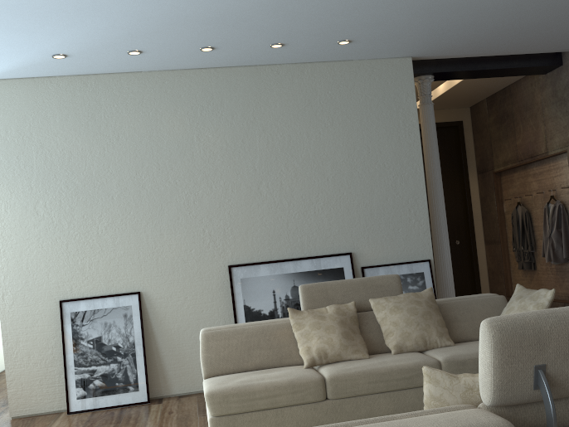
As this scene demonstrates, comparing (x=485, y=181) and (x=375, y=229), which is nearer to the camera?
(x=375, y=229)

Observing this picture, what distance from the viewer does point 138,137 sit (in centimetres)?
687

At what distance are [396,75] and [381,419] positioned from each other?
5.58 metres

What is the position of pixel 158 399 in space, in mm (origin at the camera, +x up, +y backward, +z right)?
(-1687, -6705, -1145)

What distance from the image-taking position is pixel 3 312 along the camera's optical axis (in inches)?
260

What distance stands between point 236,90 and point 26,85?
186 cm

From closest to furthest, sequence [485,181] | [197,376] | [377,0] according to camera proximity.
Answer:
[377,0], [197,376], [485,181]

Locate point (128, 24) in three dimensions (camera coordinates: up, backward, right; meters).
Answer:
(1.39, -5.58, -1.14)

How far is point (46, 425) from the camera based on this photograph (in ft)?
19.9

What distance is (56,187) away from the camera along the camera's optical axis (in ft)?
22.1

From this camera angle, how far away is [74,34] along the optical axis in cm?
570

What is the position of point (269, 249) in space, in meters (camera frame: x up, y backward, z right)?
(-0.34, -6.95, -0.14)

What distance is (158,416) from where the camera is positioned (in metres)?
5.90

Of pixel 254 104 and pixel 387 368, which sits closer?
pixel 387 368

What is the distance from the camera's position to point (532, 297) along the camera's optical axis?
16.8 ft

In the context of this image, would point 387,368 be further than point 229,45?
No

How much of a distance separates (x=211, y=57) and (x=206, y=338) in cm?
267

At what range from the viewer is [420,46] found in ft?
22.6

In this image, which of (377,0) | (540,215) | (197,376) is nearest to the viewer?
(377,0)

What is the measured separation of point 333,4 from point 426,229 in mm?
2583

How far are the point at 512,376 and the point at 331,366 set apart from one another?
10.0 feet

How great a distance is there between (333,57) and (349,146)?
0.85 meters

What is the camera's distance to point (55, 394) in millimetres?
6621
